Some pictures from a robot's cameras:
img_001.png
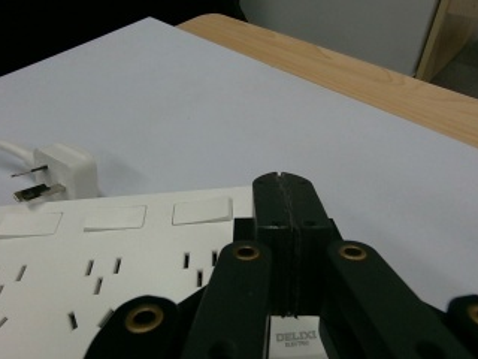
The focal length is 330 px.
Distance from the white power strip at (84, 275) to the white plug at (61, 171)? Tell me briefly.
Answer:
Just about 6.8 centimeters.
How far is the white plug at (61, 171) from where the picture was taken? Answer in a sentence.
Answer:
That's 18.4 centimeters.
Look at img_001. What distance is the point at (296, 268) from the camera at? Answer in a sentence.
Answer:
I'd say 7.8 centimeters.
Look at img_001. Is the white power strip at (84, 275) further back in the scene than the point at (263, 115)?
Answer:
Nope
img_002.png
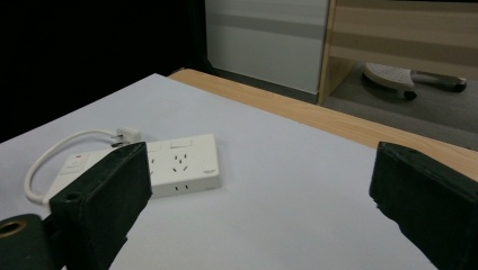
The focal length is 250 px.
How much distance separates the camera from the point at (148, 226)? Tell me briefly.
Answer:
27.8 centimeters from the camera.
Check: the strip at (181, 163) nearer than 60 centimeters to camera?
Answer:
Yep
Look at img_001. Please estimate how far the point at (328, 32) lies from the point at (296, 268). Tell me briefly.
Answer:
Looks like 144.2 centimeters.
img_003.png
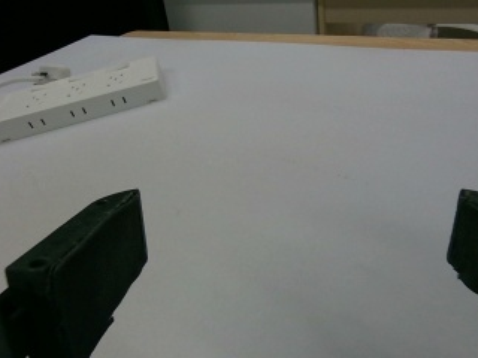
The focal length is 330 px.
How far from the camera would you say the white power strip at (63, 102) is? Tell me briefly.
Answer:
Close to 36.2 centimeters.
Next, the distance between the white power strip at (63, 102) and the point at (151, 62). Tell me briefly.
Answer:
Best guess: 11.1 centimeters.
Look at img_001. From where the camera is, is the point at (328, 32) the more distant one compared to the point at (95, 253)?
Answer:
Yep
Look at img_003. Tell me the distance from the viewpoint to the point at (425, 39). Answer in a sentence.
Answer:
The point at (425, 39) sits about 42.1 centimeters away.
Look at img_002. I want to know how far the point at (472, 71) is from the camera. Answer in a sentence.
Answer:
The camera is 105.0 centimeters from the point at (472, 71).
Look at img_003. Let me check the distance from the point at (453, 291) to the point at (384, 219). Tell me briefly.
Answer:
About 5.1 centimeters apart.
